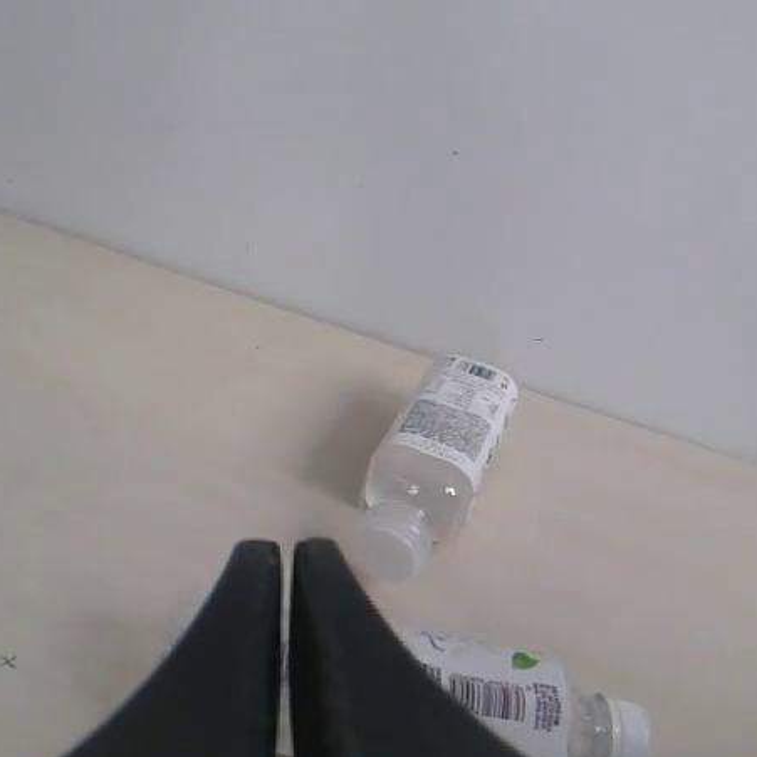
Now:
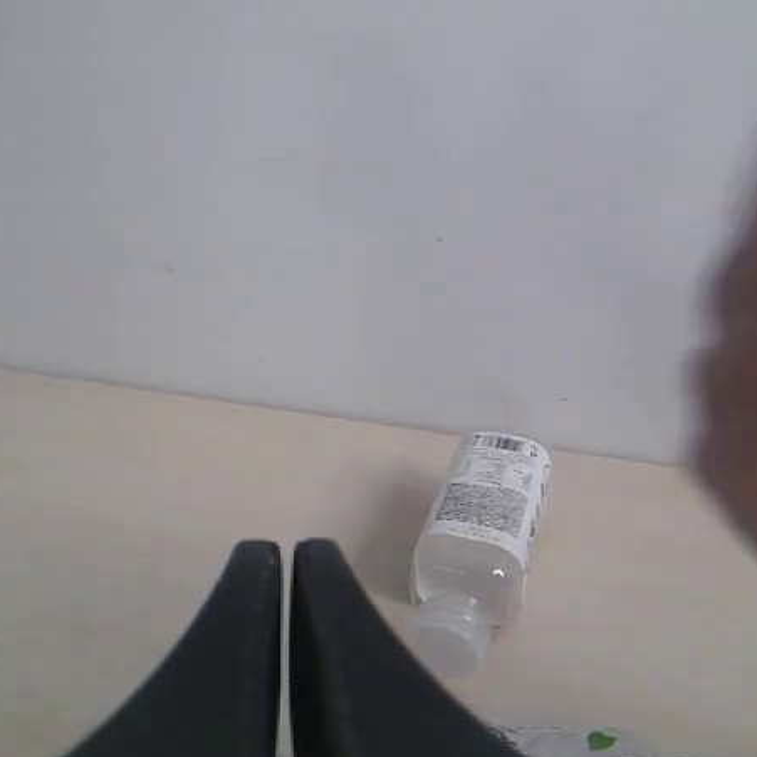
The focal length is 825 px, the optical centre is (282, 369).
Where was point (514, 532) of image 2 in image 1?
[473, 456]
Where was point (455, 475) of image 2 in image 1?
[425, 392]
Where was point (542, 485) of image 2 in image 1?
[506, 417]
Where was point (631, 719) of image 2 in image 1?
[550, 646]
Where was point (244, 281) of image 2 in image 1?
[244, 159]
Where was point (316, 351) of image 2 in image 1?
[304, 247]
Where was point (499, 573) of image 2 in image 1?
[451, 491]
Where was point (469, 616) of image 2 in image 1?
[414, 526]
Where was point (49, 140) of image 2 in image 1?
out of view
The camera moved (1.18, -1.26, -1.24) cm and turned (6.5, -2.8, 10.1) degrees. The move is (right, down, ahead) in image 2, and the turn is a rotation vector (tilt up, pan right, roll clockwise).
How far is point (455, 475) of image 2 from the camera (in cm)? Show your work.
In image 1: (425, 392)
Lens distortion: small
Without the rotation = (425, 392) rotated by (-6.5, 2.8, -10.1) degrees = (478, 457)
Parallax in x = 478 - 455 = 23 px
Pixels from centre = 478 - 282 = 196 px
Depth = (focal length * move right - pixels from centre * move ahead) / parallax = (825 * 1.18 - 196 * (-1.24)) / 23 = (973.5 - (-243.04)) / 23 = 1216.54 / 23 = 52.9 cm
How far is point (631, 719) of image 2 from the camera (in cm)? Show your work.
In image 1: (550, 646)
Lens distortion: small
Without the rotation = (550, 646) rotated by (-6.5, 2.8, -10.1) degrees = (664, 701)
Parallax in x = 664 - 631 = 33 px
Pixels from centre = 664 - 282 = 382 px
Depth = (focal length * move right - pixels from centre * move ahead) / parallax = (825 * 1.18 - 382 * (-1.24)) / 33 = (973.5 - (-473.68)) / 33 = 1447.18 / 33 = 43.9 cm
